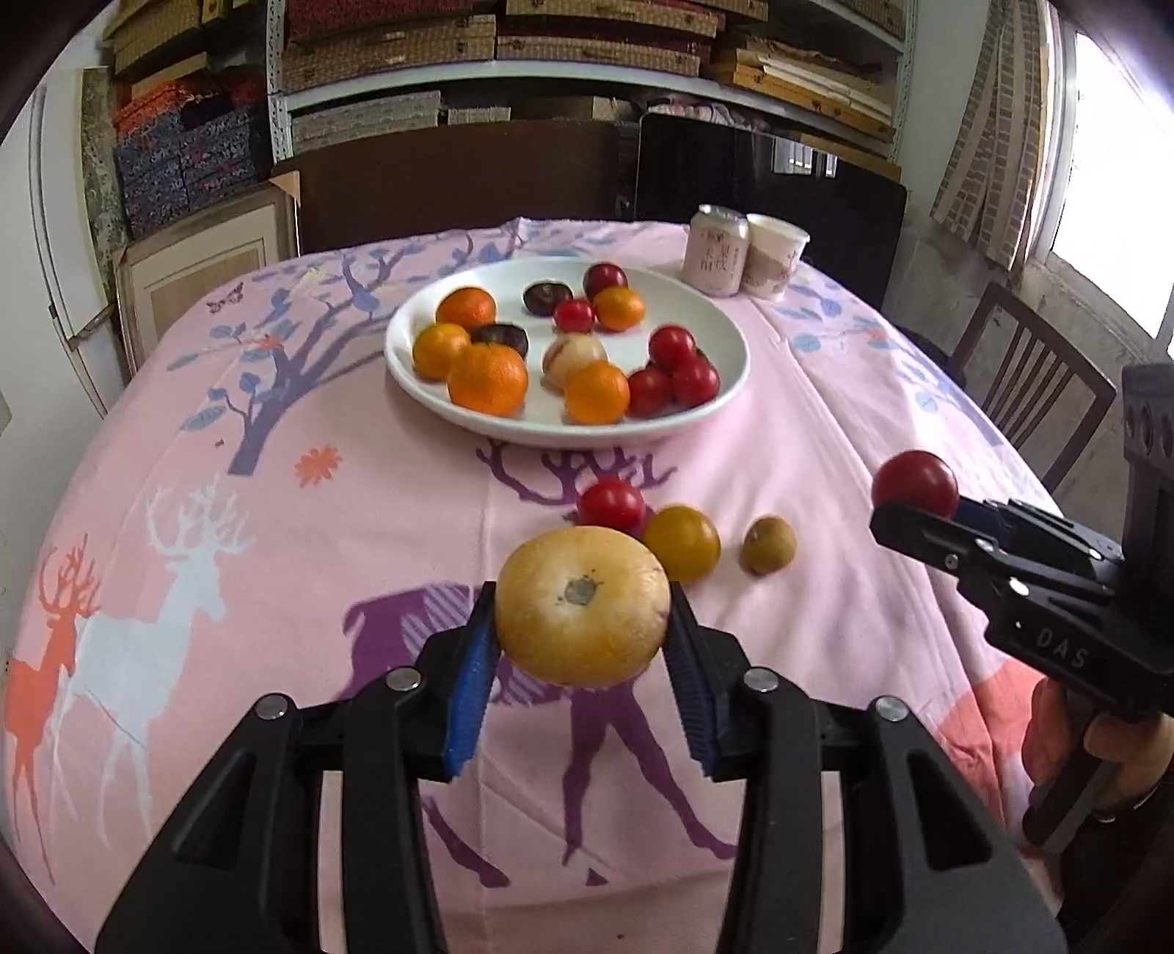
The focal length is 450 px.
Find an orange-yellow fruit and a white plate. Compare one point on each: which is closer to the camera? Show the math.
Orange-yellow fruit: at (682, 543), depth ≈ 18.4 cm
White plate: at (723, 330), depth ≈ 32.0 cm
Compare the depths: 18.4 < 32.0
Answer: orange-yellow fruit
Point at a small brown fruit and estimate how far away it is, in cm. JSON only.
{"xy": [767, 545], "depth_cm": 20.1}
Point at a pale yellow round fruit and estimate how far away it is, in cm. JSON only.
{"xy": [582, 605], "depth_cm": 9.6}
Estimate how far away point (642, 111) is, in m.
0.954
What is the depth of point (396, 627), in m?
0.178
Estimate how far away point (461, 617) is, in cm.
18.4
